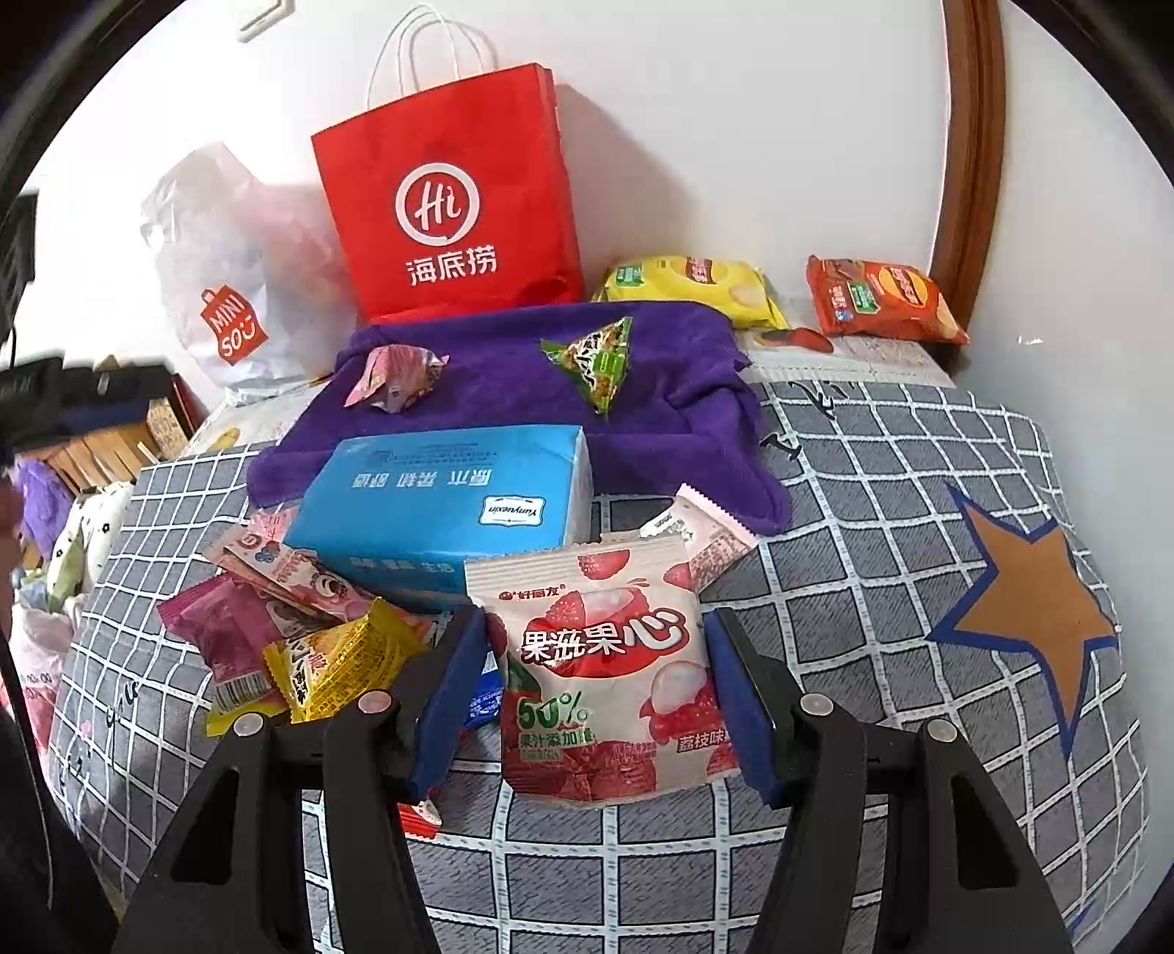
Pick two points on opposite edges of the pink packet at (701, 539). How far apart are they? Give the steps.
Actual size ≈ 4.3 cm
Opposite edges: (670, 507), (728, 567)
Size in pixels = √((728 − 670)² + (567 − 507)²) = 83 px
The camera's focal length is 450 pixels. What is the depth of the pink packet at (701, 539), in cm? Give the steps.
Depth = focal length × actual size / size in pixels = 450 × 4.3 / 83 = 23.3 cm
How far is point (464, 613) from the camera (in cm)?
10.9
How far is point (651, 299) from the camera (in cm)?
38.6
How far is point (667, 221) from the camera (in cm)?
43.0
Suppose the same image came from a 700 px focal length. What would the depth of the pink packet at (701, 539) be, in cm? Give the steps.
Depth = focal length × actual size / size in pixels = 700 × 4.3 / 83 = 36.3 cm
